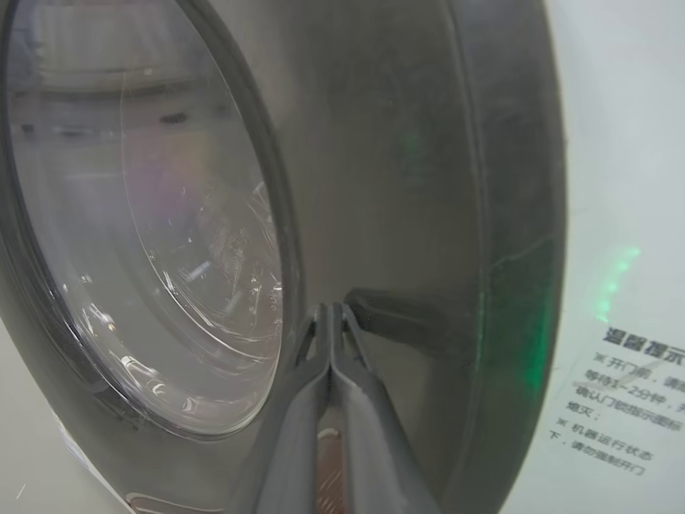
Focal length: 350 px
the camera and the notice at (636, 400) less than 52 millimeters apart? Format: JSON
Answer: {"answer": false}
how far is it the notice at (636, 400) to the point at (14, 243)
(Unit: millimeters) Roughly is fine. Format: JSON
Answer: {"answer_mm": 379}
In three-dimensional space, how far apart are the point at (643, 96) and the point at (655, 33) (millimeters)? Roughly is fine. Format: JSON
Answer: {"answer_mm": 12}
